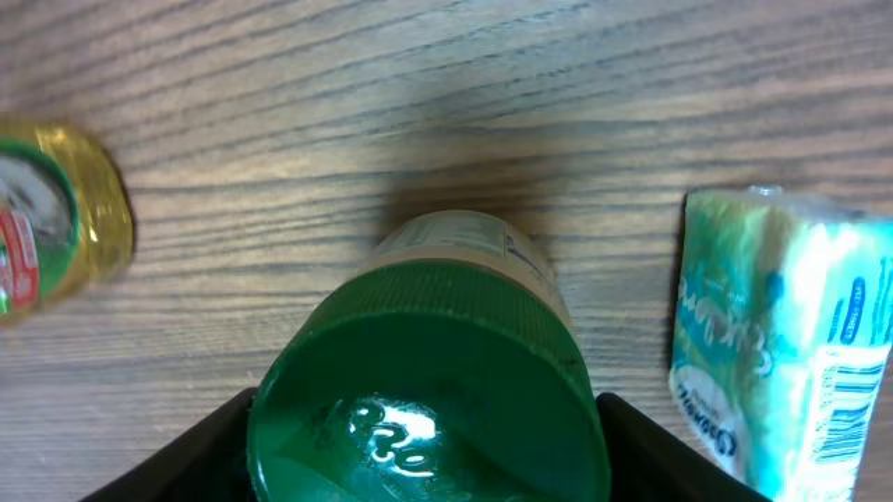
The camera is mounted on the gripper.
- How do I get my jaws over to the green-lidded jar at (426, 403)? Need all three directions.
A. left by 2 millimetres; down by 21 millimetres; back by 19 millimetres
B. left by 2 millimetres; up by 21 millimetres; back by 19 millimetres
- B
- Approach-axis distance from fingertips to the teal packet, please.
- 13 millimetres.
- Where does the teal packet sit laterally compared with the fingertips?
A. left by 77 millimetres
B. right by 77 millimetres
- B
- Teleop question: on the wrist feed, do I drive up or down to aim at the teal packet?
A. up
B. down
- A
